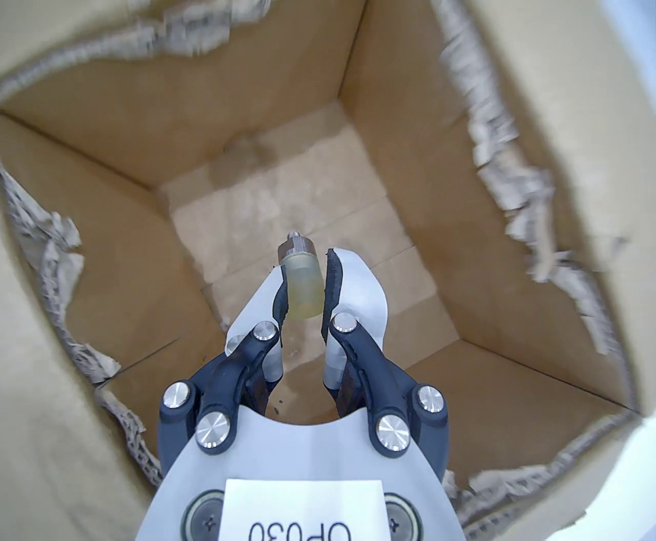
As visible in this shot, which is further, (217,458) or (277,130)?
(277,130)

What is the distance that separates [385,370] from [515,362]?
0.627 feet

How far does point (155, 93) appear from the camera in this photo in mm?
149

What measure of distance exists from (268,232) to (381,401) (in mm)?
203

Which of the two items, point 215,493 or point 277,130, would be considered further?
point 277,130

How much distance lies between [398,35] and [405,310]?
230mm

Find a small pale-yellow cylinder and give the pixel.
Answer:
(301, 291)

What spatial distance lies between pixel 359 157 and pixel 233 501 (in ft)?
0.89

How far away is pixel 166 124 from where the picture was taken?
0.18 m

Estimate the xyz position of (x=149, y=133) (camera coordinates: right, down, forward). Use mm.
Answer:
(-118, -99, 179)

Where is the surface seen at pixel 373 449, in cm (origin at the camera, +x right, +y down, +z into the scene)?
(1.9, 5.4, 7.2)

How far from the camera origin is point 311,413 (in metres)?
0.26

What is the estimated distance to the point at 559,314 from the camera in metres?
0.14

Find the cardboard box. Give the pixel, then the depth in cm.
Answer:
[461,153], 14.5 cm

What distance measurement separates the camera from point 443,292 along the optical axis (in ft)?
0.83

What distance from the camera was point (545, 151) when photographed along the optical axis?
10.6 centimetres

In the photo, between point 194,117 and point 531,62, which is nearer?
point 531,62

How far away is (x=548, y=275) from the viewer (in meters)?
0.13

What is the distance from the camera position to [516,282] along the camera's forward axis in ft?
0.51
